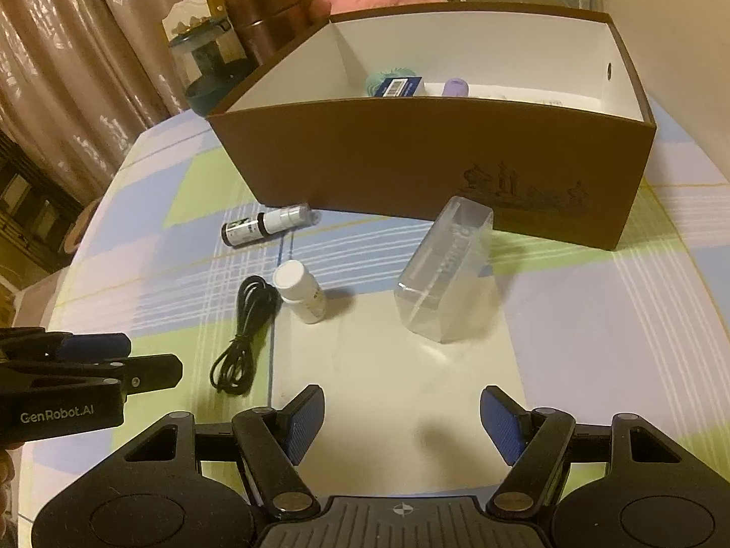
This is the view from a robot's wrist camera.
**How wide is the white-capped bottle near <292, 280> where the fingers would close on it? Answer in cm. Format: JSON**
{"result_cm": 2.7}

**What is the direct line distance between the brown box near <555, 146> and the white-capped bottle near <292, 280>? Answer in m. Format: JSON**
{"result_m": 0.187}

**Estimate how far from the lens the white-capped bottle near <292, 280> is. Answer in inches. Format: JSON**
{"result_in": 9.5}

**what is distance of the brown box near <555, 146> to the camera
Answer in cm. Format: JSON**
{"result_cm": 19.9}

